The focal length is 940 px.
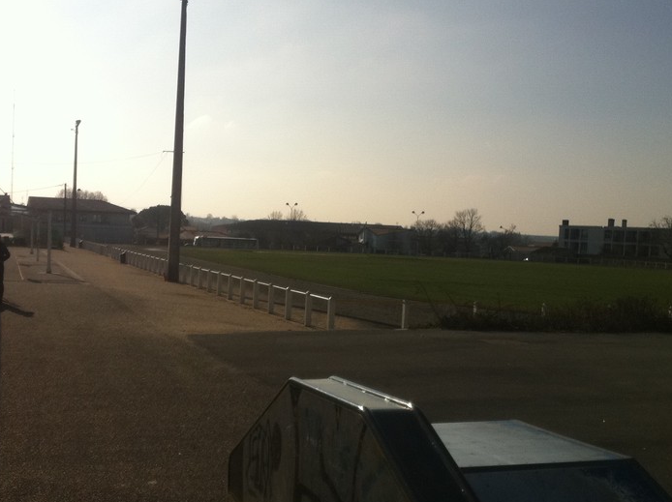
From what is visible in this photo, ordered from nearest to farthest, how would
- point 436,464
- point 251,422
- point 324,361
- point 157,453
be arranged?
point 436,464, point 157,453, point 251,422, point 324,361

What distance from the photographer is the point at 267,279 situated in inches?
1763

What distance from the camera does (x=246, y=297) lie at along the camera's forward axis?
28.6 meters

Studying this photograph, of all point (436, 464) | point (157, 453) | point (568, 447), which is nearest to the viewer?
point (436, 464)

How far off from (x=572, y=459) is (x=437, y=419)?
5.44 metres

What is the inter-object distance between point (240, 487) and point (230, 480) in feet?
0.88

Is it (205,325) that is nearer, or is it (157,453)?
(157,453)

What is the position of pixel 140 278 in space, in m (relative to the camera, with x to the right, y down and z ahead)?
(-7.71, 1.07, 37.00)

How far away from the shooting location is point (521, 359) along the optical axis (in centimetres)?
1559

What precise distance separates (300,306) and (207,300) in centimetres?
267

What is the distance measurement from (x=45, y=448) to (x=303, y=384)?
372cm

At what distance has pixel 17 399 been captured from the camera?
10.2 meters

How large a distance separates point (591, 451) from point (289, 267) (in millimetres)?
57031

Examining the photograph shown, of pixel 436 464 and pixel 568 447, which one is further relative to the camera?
pixel 568 447

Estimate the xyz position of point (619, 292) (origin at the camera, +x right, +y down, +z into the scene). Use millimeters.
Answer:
(13499, 2000, 45290)

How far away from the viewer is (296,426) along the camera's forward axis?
5.20 metres

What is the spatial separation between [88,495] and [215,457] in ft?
4.84

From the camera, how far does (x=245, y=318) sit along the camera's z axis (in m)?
21.7

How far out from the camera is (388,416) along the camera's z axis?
421cm

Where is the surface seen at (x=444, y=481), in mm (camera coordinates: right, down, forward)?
(448, 948, 3859)

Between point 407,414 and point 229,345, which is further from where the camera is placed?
point 229,345

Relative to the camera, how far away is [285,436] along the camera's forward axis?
5.39 meters

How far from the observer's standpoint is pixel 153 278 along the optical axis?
37576mm
